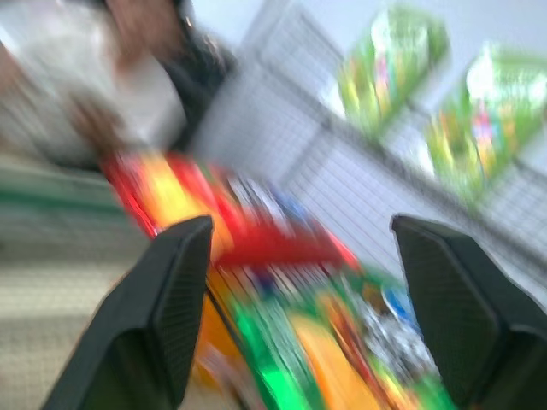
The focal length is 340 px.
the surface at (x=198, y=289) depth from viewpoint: 85 mm
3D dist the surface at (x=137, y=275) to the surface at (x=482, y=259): 72 mm
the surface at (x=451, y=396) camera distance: 75 mm
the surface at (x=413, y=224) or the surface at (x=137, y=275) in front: the surface at (x=137, y=275)
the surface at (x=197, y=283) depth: 85 mm
